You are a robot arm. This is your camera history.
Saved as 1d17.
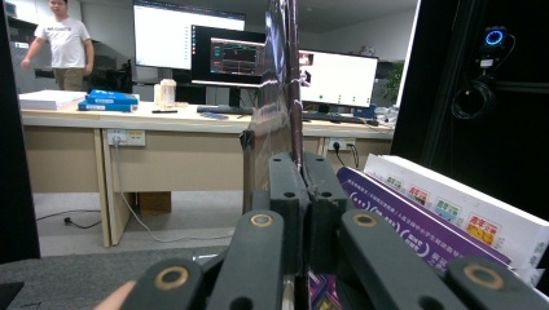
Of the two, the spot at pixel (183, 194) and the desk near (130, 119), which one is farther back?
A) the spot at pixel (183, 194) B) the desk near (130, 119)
A
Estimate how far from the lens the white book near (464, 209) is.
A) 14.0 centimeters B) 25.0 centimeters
B
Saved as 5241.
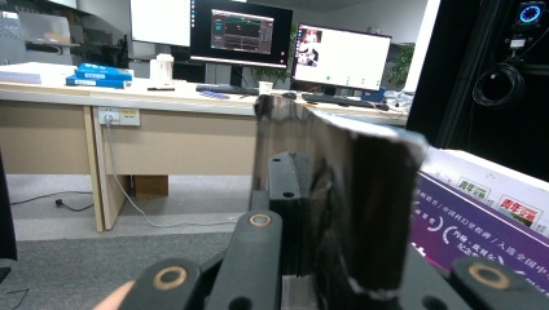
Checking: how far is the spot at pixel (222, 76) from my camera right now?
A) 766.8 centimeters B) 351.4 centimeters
B
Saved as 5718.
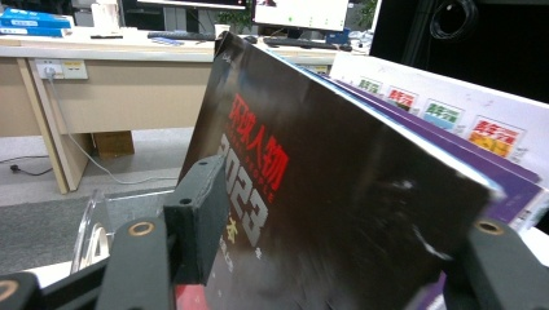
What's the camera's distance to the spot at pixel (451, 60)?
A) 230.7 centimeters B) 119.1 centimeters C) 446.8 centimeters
B
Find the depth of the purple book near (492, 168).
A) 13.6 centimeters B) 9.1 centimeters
A
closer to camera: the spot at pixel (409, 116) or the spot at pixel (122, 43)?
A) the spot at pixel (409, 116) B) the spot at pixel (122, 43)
A
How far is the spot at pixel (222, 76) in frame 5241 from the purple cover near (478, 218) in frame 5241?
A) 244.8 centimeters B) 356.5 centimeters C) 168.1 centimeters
B
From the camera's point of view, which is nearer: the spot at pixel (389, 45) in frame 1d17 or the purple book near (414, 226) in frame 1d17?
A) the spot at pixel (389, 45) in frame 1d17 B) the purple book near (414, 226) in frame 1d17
B
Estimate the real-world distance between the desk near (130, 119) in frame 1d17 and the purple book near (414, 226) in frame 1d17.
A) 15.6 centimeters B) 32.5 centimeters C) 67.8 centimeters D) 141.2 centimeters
D
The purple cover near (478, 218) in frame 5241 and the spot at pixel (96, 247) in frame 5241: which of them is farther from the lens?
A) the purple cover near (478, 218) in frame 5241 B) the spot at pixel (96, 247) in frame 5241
B
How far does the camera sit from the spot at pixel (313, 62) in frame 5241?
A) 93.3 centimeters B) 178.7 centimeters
B
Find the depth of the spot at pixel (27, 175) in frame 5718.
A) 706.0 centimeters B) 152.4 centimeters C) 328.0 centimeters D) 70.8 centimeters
B
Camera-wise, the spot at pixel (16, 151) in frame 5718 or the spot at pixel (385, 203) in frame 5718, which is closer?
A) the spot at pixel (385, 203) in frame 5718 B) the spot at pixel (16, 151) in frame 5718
A
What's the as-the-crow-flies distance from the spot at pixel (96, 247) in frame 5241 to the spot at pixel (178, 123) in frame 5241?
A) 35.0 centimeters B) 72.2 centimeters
B
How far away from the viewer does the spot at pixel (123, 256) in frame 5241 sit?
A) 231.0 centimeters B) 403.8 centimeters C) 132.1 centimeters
C
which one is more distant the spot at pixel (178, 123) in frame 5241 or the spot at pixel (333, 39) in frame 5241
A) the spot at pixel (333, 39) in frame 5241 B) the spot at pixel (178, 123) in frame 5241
A
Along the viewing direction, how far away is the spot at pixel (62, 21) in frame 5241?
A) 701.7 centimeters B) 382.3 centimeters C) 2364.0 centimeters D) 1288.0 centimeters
B
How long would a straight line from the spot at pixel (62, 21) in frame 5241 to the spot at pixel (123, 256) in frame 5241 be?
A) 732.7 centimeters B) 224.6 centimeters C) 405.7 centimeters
C
